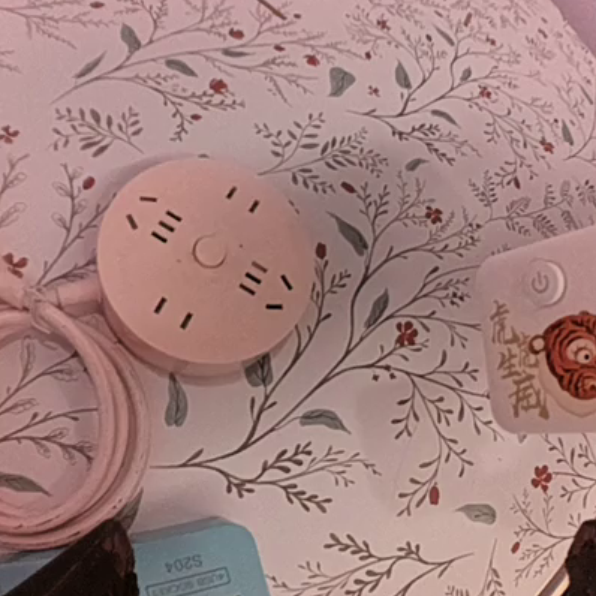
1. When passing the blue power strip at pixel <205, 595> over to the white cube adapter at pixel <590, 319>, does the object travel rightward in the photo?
Yes.
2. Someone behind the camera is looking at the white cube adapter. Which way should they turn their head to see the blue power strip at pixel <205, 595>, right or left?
Left.
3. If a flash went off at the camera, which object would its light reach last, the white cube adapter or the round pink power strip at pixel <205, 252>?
The round pink power strip.
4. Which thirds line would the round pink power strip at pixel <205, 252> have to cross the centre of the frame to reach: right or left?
Right.
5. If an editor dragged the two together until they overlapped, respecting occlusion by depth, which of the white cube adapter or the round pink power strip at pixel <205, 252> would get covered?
The round pink power strip.
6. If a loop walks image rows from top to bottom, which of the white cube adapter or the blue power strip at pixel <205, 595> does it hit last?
The blue power strip.
